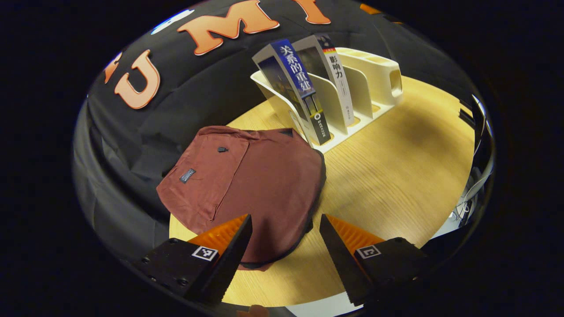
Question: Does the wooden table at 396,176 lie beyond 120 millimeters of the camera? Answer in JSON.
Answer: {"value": true}

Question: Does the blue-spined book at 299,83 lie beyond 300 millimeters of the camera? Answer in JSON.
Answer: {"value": false}

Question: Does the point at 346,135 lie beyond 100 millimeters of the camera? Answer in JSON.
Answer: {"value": true}

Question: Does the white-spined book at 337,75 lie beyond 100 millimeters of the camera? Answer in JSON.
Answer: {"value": true}

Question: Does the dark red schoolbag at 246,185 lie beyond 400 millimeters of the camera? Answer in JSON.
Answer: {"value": false}

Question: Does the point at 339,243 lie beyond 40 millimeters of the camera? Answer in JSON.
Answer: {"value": true}

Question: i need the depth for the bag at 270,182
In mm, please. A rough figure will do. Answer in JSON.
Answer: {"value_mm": 241}

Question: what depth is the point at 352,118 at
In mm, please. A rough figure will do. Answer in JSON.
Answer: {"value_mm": 283}

